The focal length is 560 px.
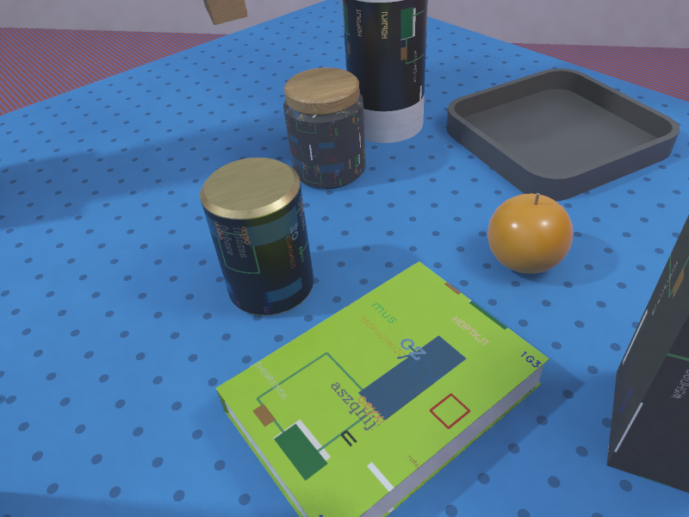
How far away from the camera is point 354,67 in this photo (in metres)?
0.598

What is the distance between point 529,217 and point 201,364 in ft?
0.914

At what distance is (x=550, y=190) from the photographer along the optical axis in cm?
53.8

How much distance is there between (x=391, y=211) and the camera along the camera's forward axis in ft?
1.806

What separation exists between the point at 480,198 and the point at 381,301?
0.193m

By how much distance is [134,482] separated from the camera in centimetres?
36.4

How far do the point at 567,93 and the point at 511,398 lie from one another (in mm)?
466

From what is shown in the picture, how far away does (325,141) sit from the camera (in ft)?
1.766

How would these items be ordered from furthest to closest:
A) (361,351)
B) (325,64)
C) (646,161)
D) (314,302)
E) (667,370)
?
(325,64), (646,161), (314,302), (361,351), (667,370)

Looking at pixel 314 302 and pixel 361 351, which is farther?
pixel 314 302

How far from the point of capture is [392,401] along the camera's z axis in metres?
0.360

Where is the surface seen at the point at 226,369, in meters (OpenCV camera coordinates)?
(-0.090, 0.084, 0.424)

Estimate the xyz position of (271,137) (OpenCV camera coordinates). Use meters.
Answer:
(-0.087, -0.144, 0.667)

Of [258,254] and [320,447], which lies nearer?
[320,447]

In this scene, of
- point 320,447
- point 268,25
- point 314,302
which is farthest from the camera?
point 268,25

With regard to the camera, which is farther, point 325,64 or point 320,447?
point 325,64

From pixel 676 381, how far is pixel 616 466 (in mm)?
95

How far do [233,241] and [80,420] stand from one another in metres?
0.168

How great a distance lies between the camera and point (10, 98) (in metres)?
2.488

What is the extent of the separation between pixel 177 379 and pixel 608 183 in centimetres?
44.6

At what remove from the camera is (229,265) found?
42.6 cm

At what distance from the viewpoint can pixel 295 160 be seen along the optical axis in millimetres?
572

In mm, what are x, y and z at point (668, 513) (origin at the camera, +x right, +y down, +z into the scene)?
(191, 150, 329)
